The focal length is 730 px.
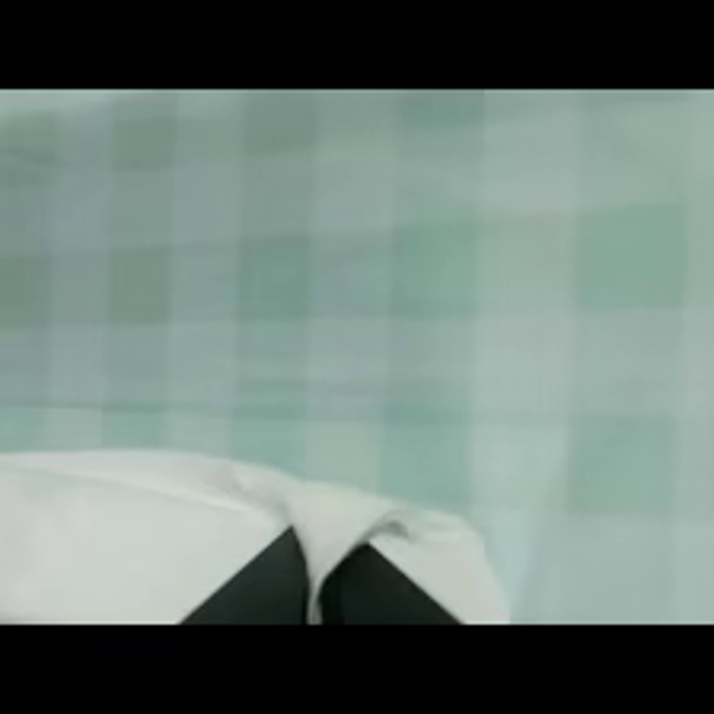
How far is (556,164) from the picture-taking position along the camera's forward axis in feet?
1.03

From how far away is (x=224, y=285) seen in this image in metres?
0.38

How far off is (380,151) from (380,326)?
83 mm

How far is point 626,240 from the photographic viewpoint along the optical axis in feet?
1.00

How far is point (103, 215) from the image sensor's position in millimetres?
407

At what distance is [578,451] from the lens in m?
0.31

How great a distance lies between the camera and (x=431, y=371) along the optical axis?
33.5cm

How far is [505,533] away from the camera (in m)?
0.32

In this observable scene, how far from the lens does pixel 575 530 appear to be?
309mm

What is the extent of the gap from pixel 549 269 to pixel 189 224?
185 millimetres

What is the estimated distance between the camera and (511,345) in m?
0.32

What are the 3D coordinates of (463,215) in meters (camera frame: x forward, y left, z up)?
(0.331, -0.070, 0.082)

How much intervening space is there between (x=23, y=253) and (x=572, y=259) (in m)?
0.30

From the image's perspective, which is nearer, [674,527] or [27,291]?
[674,527]

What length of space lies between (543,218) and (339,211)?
0.312 ft

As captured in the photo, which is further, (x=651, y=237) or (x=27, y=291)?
(x=27, y=291)

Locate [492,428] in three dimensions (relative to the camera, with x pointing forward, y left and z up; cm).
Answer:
(32.4, -8.1, -1.4)

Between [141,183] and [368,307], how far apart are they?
0.15 m

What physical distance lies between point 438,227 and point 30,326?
0.795ft

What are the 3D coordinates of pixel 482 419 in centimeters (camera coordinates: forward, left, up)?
(32.6, -7.7, -1.0)
